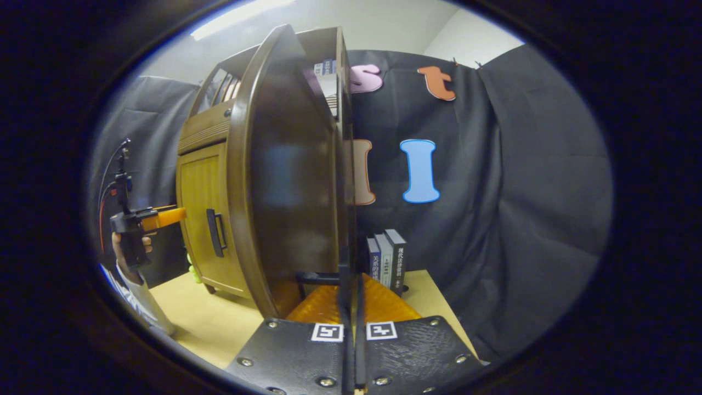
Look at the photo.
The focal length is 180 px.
Q: Which is nearer to us in this shot, the spot at [464, 274] or the spot at [478, 154]?
A: the spot at [478, 154]
Q: In three-dimensional space, how far apart are the spot at [464, 274] and the spot at [443, 200] (inches)?
A: roughly 17.5 inches
Q: How far back from the lens is the spot at [412, 257] (inches)?
A: roughly 27.4 inches
Q: So is the spot at [411, 220] further from the camera than 53 inches, would you say?
A: no
Q: Less than 60 inches from the camera: is that where the spot at [492, 223] is?
A: yes
Q: depth from camera for the spot at [452, 114]
I need it in inches.
A: roughly 23.8 inches
